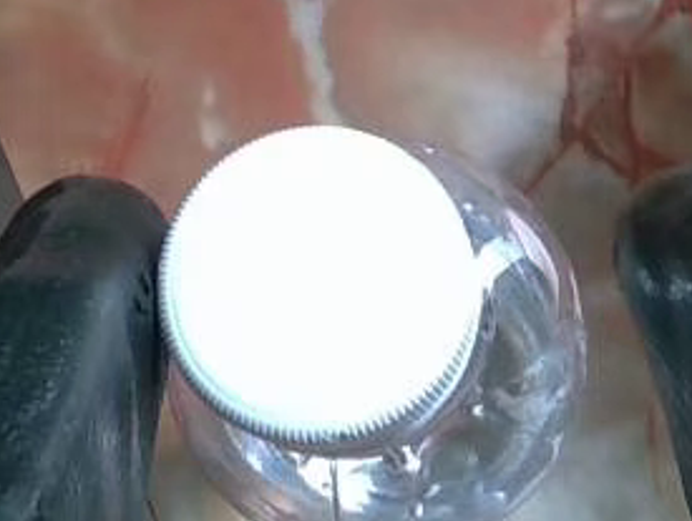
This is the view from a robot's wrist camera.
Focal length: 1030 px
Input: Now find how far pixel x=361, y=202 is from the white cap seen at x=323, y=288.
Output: 0.8 cm.
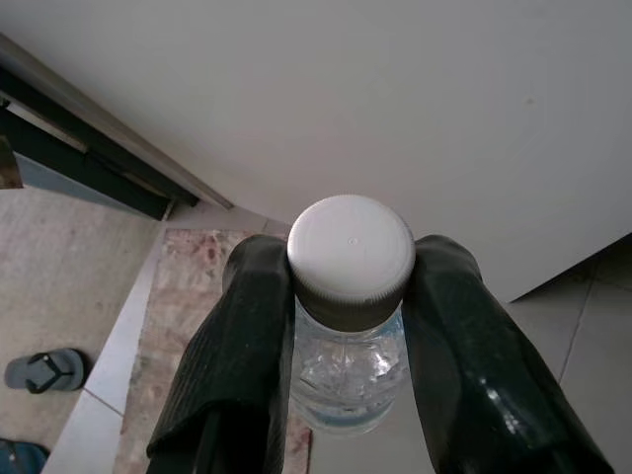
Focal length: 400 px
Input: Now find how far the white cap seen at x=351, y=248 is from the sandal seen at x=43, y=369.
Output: 111.8 cm.
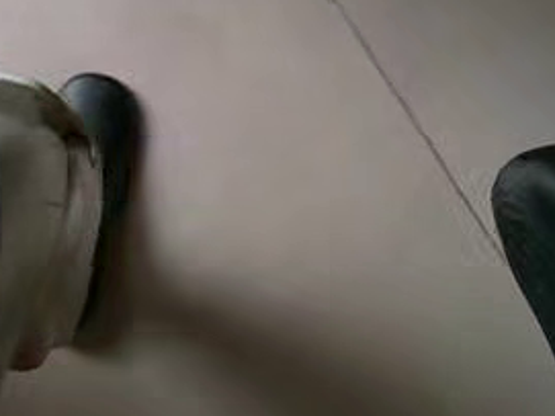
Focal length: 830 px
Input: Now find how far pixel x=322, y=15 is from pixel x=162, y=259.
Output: 22.4 cm.
